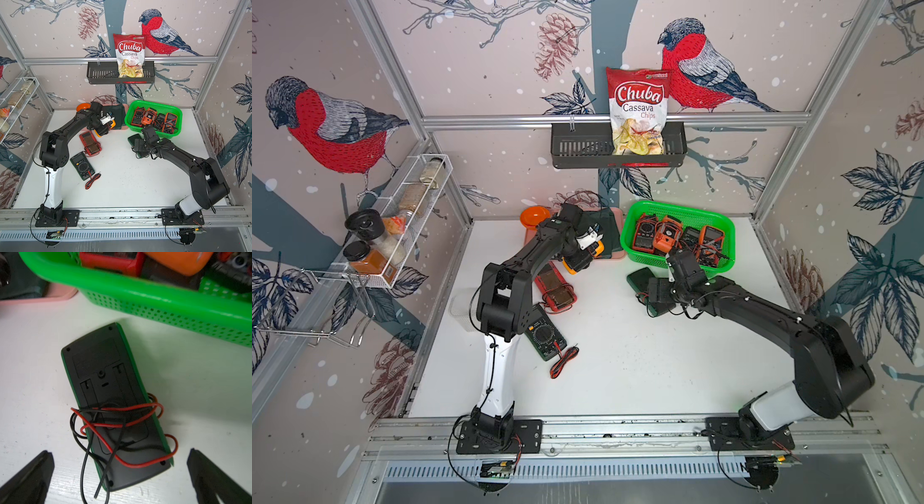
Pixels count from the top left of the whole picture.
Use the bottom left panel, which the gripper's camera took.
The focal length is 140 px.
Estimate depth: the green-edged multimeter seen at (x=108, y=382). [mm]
167 mm
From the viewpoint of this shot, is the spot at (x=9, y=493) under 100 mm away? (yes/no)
Yes
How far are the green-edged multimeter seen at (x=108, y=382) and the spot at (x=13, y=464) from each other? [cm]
18.1 cm
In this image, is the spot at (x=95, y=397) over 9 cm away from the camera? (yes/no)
Yes
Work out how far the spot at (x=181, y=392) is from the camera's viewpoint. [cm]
18.3 cm
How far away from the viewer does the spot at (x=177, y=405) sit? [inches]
7.1 in
